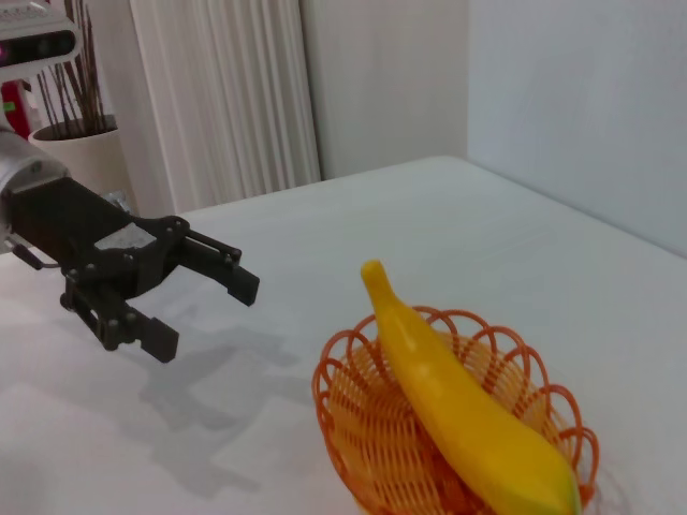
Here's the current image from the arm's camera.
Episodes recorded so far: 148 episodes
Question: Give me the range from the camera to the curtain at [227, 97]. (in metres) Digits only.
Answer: 1.374

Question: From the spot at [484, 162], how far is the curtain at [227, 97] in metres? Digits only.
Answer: 0.756

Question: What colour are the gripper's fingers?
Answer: Black.

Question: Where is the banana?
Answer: The banana is in the wicker basket.

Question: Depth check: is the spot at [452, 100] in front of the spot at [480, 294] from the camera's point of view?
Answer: no

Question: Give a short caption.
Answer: A robot gripper reaches over a table beside a basket holding a yellow banana.

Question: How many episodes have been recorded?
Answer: 148 episodes

